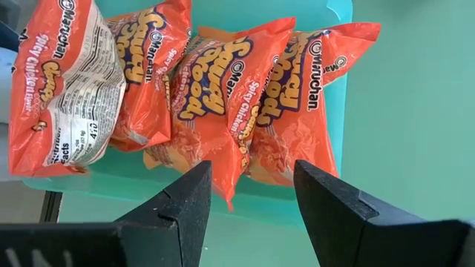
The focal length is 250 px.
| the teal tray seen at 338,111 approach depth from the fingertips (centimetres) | 8.1 |
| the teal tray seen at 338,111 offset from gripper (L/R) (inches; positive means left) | -2.5 |
